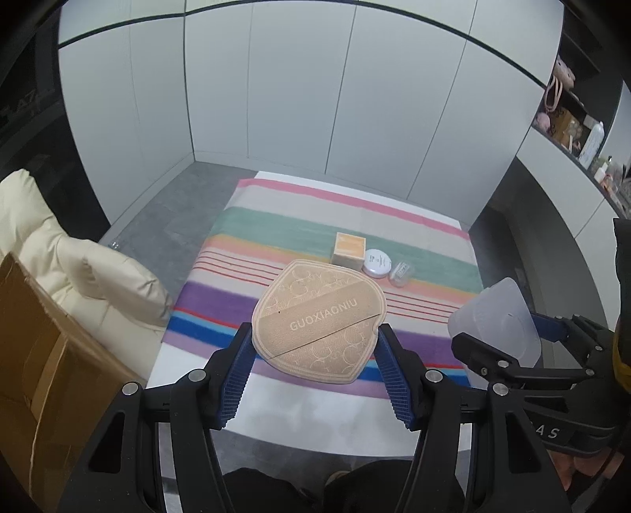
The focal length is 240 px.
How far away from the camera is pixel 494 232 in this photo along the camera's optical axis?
138.1cm

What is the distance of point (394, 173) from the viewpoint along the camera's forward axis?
1136 mm

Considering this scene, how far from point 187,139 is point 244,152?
16.46 inches

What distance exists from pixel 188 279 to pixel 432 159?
1.151 m

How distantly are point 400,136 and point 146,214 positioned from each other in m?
1.357

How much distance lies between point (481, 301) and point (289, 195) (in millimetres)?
461

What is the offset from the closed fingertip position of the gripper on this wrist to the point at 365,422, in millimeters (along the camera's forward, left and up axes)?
(140, -69, -173)

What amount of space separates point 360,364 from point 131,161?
133.5 cm

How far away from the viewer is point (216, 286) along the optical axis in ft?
1.197

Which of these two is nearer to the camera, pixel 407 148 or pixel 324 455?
pixel 324 455

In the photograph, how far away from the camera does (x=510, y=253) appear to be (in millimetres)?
1272

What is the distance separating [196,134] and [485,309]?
163.1 cm

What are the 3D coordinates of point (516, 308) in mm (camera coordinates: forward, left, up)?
(141, -163, -33)

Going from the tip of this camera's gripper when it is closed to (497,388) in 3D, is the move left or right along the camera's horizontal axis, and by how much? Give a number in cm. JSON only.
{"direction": "right", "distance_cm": 6.4}

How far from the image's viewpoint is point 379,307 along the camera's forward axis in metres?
0.119

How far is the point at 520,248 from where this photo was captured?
1.301 metres

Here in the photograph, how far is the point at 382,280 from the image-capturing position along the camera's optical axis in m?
0.416

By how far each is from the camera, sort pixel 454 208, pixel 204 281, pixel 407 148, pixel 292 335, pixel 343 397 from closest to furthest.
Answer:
1. pixel 292 335
2. pixel 343 397
3. pixel 204 281
4. pixel 407 148
5. pixel 454 208

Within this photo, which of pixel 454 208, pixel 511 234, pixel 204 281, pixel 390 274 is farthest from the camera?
pixel 511 234

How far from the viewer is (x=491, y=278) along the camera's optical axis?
111.0cm

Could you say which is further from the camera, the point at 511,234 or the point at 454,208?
the point at 511,234

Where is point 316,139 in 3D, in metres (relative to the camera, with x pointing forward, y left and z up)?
(1.112, -0.017, 0.646)

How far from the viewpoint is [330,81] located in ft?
2.789

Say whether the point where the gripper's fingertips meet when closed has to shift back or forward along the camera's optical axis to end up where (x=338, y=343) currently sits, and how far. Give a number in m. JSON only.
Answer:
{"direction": "back", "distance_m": 0.021}

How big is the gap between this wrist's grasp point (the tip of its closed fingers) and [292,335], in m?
0.023

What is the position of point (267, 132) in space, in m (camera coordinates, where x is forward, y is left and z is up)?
(1.141, 0.244, 0.719)
